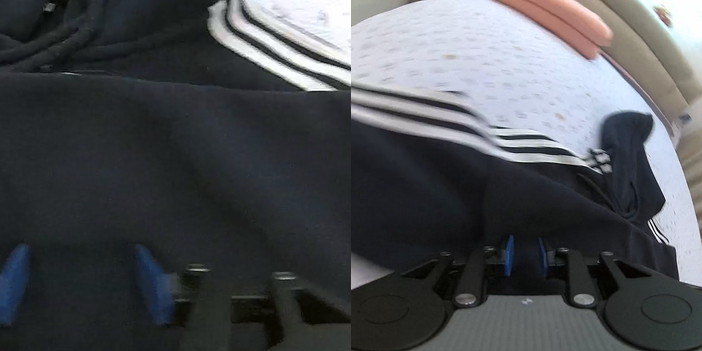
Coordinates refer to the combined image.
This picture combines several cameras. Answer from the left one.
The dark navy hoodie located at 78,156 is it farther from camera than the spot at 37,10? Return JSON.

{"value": false}

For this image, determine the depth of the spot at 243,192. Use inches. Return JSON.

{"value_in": 6.3}

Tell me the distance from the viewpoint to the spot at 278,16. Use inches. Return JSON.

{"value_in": 11.1}

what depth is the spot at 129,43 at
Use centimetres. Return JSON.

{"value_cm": 21.3}

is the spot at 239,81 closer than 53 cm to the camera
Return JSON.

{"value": true}

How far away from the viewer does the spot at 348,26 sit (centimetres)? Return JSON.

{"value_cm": 31.0}

